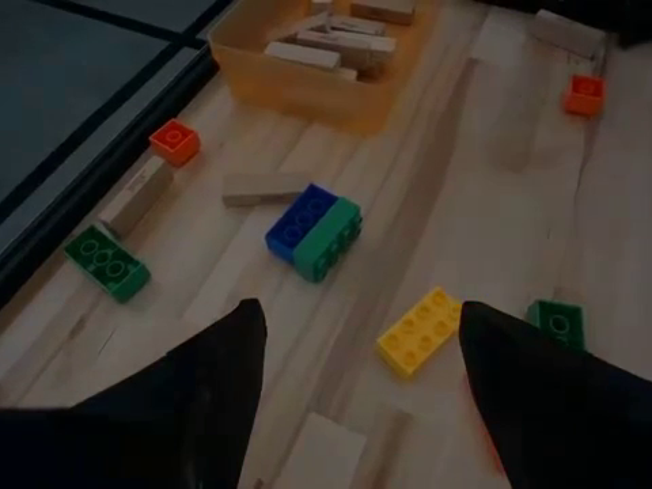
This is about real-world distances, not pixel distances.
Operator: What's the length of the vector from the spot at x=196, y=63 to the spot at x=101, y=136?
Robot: ~133.5 cm.
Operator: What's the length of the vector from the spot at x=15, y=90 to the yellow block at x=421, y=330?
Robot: ~207.2 cm.
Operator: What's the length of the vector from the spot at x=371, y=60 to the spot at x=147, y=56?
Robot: ~172.0 cm.
